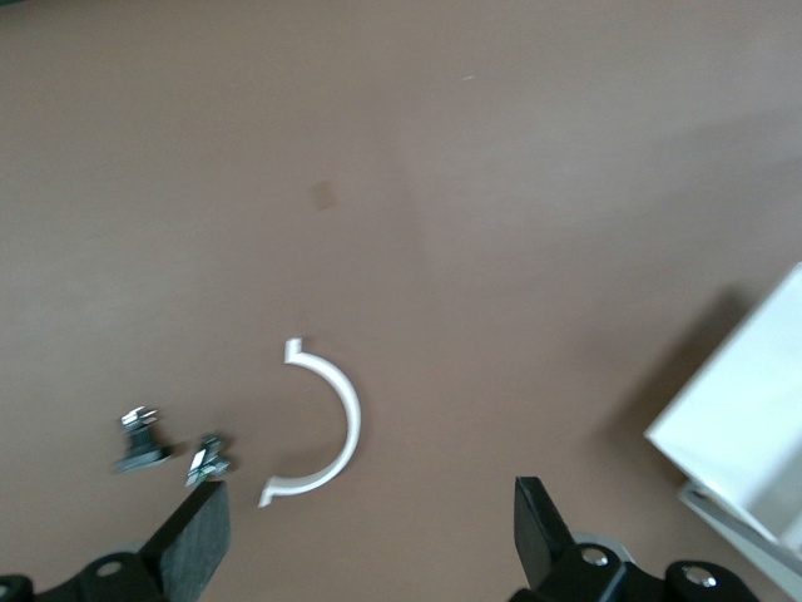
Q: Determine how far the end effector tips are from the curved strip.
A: 444 millimetres
